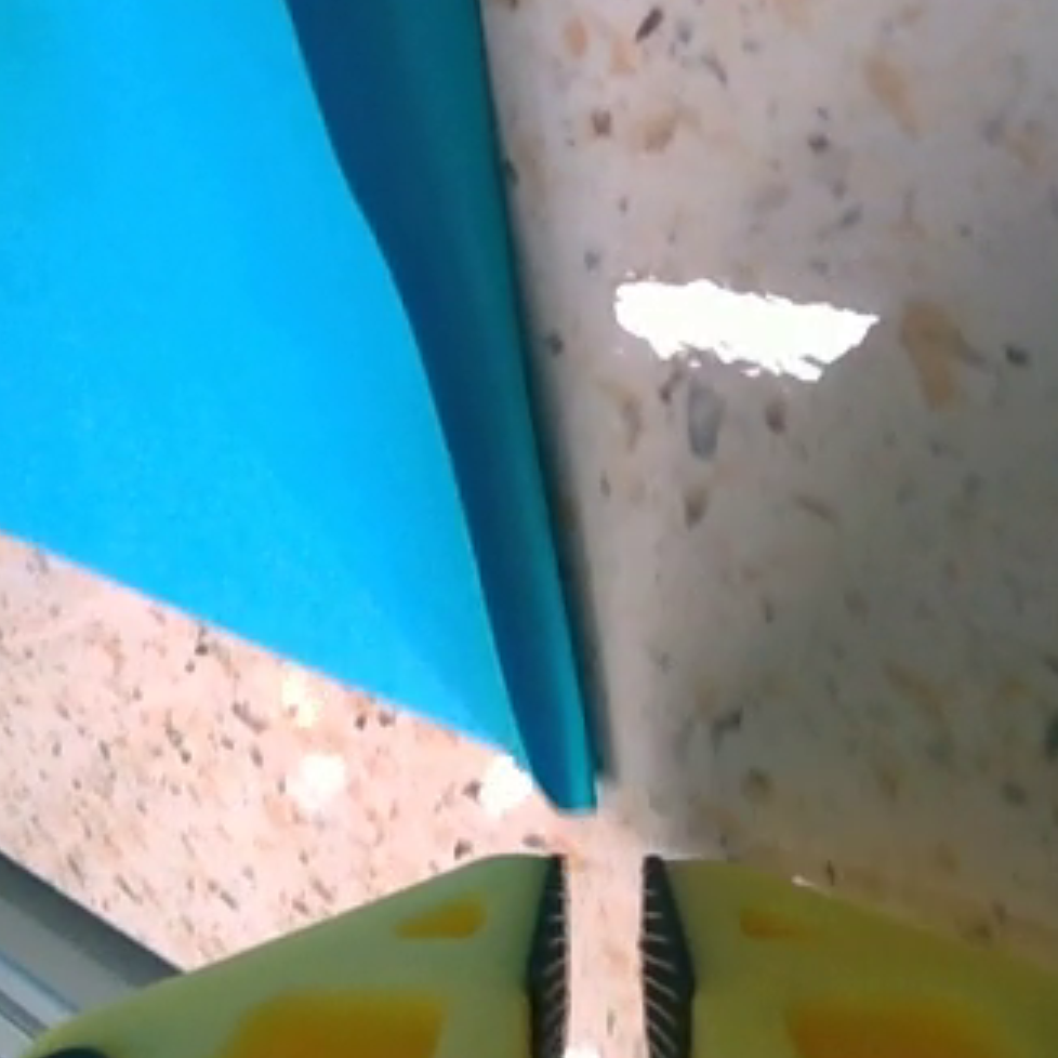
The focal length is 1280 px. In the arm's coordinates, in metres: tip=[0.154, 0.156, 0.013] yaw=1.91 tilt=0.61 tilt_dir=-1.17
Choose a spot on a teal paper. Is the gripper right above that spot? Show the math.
Teal paper: at (147, 98)
Where the gripper would land: (675, 837)
Error right in the image: about -0.047 m
Error up in the image: about 0.053 m
Image right, in the arm's axes = (cos(yaw), sin(yaw)) = (cos(1.91), sin(1.91)) = (-0.333, 0.943)
Image up, in the arm's axes = (-sin(yaw), cos(yaw)) = (-0.943, -0.333)
Move = error right * image right + error up * image up = -0.047 * (-0.333, 0.943) + 0.053 * (-0.943, -0.333) = (-0.034, -0.062) m
Goal = tip + move = (0.154, 0.156) + (-0.034, -0.062) = (0.120, 0.094) m
Length of the move = sqrt((-0.034)^2 + (-0.062)^2) = 0.071 m
Lined up (within 0.02 m)? 0.071 >= 0.02, so no
